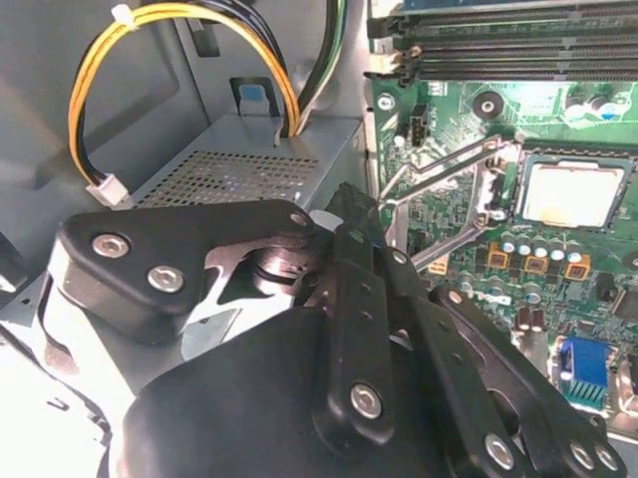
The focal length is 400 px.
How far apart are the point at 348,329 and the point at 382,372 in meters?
0.011

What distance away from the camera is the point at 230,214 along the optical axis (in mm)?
104

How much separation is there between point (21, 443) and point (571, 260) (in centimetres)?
26.5

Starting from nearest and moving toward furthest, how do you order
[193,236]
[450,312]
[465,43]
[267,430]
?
[267,430] → [193,236] → [450,312] → [465,43]

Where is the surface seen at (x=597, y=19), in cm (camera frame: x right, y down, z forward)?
(9.2, -7.1, 12.8)

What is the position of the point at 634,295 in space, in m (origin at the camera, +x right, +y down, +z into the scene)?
(0.159, 0.030, 0.196)

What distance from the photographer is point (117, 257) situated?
0.076 meters

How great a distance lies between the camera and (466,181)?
0.623 ft

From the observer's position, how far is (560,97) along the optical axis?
0.151 m

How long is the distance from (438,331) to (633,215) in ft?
0.446

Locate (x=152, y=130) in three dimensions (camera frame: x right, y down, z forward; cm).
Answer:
(-8.5, -5.3, 20.1)

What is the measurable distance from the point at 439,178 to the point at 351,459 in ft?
0.481

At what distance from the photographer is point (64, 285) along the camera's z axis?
0.075 metres

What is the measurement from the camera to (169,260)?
8.2 cm

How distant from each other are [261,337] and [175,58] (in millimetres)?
185

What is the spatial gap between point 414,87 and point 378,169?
4.8cm

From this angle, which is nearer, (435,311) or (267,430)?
(267,430)

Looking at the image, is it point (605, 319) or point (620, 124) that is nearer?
point (620, 124)

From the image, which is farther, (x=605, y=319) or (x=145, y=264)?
(x=605, y=319)

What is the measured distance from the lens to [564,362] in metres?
0.233

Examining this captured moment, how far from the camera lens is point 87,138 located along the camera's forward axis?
167 mm

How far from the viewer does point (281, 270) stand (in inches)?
4.63

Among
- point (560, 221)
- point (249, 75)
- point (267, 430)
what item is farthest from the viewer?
point (249, 75)
